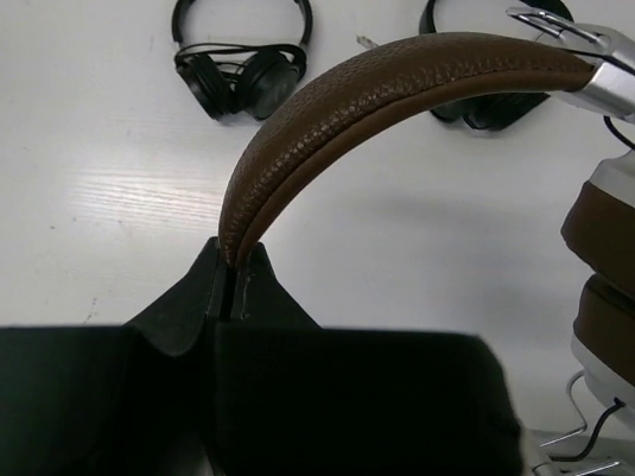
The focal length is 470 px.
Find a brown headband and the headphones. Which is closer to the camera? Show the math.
Brown headband: pixel (411, 76), depth ≈ 10.5 cm
Headphones: pixel (254, 86), depth ≈ 44.1 cm
Depths: 10.5 < 44.1
Closer to the camera: brown headband
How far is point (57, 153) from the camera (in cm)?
51.2
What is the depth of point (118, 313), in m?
0.49
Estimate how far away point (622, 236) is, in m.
0.15
